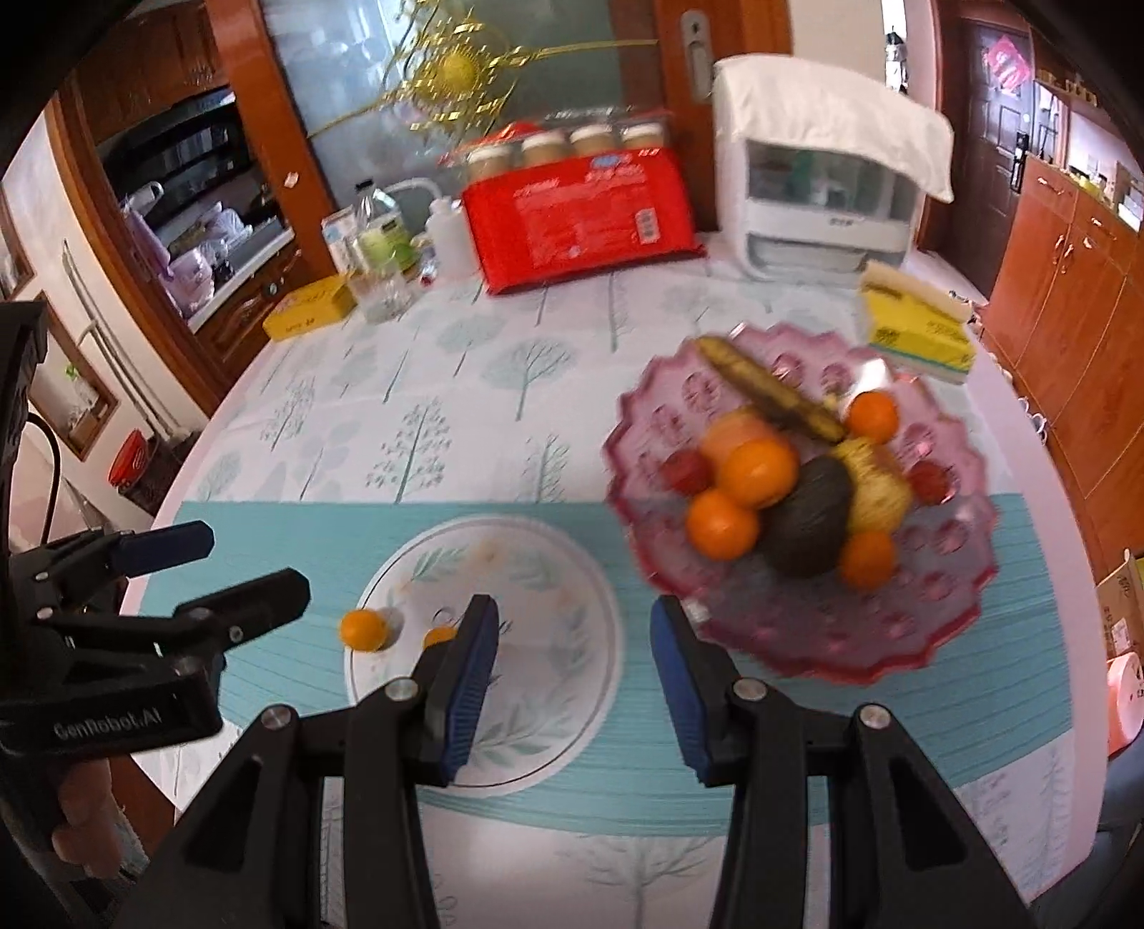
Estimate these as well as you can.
(1) If the photo were rotated 180 degrees, would the small red fruit @ [685, 472] be to the left or right of the white bottle @ [447, 224]?
Solution: left
(2) Someone named the side of the white bottle @ [447, 224] that the small red fruit @ [685, 472] is on and got it right. Which side did they name, right or left?
Solution: right
